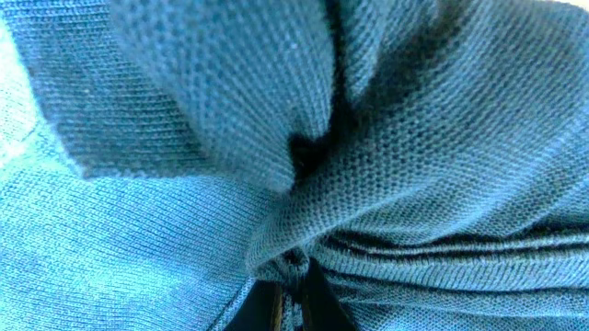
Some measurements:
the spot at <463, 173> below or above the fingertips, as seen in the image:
above
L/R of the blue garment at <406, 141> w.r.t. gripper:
right
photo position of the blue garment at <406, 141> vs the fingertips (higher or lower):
higher
